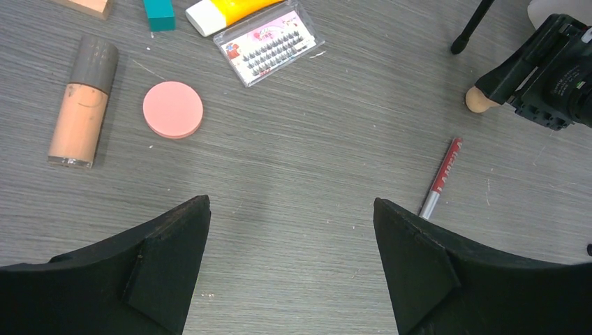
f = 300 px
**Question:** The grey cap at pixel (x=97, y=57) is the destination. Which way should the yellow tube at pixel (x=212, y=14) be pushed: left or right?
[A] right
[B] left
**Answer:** B

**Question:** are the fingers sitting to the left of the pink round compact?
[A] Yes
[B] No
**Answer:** B

